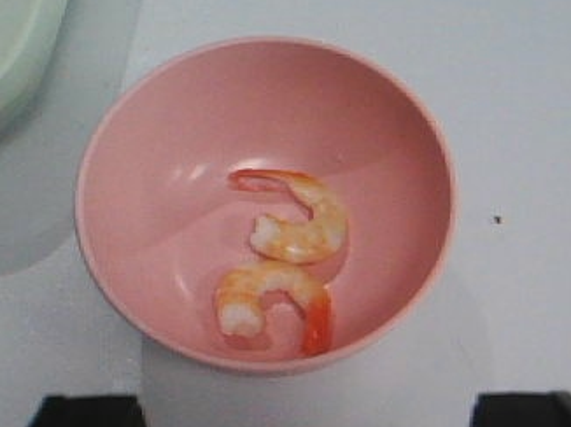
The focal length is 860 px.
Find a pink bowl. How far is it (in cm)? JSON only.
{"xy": [261, 102], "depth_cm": 35.0}
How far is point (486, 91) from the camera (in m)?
0.398
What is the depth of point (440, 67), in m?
0.404
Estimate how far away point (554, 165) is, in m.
0.379
